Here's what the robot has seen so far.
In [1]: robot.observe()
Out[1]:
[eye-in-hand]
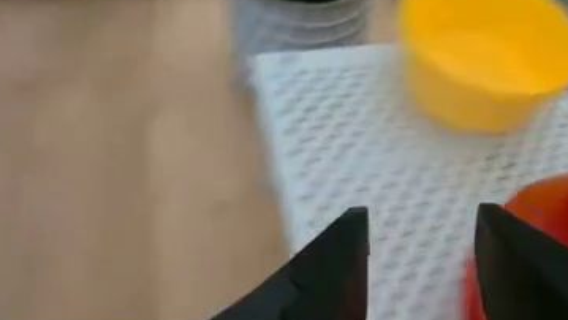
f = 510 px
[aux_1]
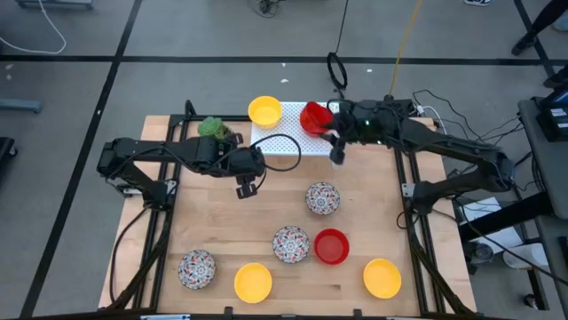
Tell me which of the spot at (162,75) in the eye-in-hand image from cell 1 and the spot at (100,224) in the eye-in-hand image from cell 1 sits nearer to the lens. It's the spot at (100,224) in the eye-in-hand image from cell 1.
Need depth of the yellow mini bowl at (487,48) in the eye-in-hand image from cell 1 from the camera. The depth is 346 mm.
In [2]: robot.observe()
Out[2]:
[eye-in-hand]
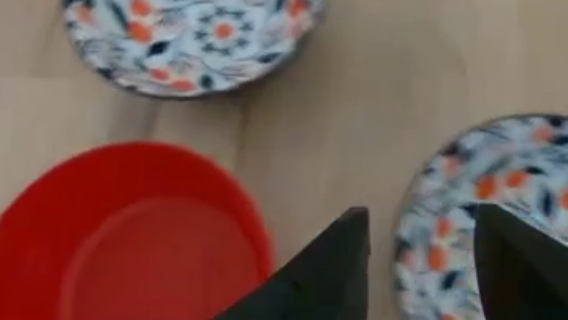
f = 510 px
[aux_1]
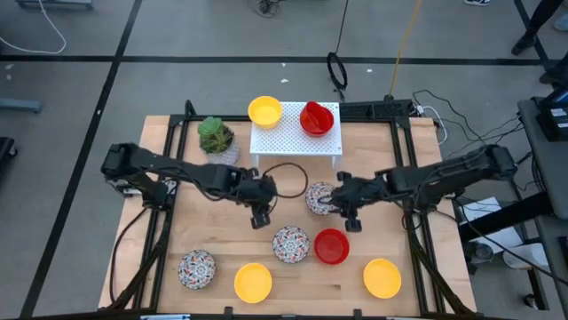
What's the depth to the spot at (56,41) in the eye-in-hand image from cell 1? The camera is 554 mm from the spot at (56,41) in the eye-in-hand image from cell 1.
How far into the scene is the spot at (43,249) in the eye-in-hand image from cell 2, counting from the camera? It's about 243 mm away.
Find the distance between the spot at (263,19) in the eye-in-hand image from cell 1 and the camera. Approximately 423 mm.
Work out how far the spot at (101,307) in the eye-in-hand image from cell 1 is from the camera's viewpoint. 388 mm or so.
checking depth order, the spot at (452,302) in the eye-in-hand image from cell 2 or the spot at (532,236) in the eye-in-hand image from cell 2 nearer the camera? The nearer one is the spot at (532,236) in the eye-in-hand image from cell 2.
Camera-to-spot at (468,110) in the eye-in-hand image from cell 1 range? It's 292 mm away.
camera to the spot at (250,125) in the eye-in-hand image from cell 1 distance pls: 492 mm, roughly.
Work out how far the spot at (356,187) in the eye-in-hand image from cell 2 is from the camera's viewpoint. Roughly 253 mm from the viewpoint.
